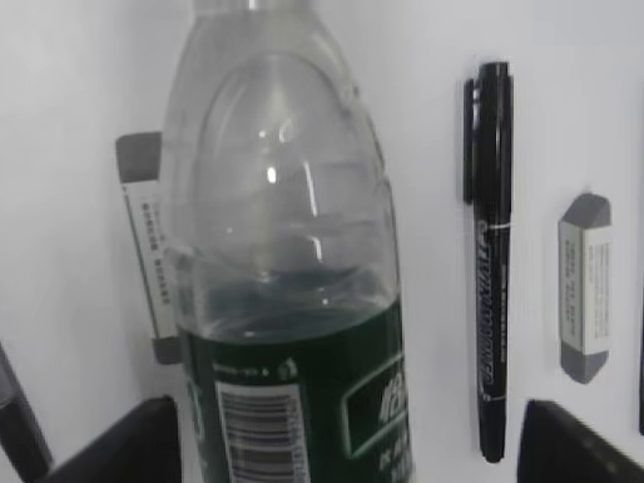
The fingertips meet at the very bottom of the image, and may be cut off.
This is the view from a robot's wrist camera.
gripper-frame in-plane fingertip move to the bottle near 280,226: left: 1.6 centimeters; up: 3.5 centimeters
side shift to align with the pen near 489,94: right: 4.4 centimeters
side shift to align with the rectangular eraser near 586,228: right: 8.0 centimeters
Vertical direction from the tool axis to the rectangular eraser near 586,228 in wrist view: up
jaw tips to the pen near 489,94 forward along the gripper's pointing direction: 9.7 centimeters
